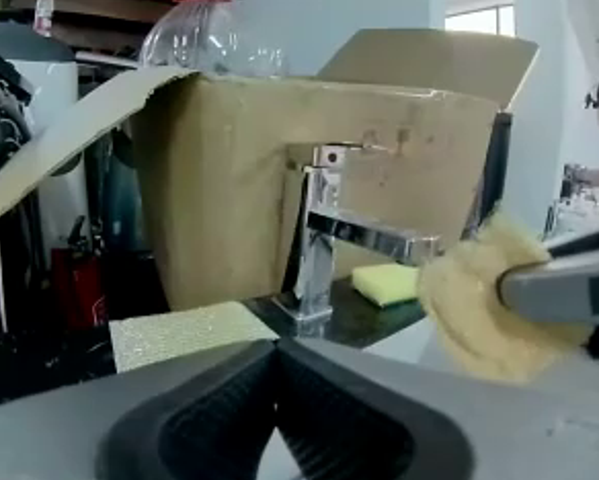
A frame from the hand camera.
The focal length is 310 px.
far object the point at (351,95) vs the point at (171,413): The point at (351,95)
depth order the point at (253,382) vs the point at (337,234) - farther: The point at (337,234)
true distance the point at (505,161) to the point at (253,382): 170.2cm
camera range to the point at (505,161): 137.6cm
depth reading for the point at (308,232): 28.4cm
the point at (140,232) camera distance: 117.2cm
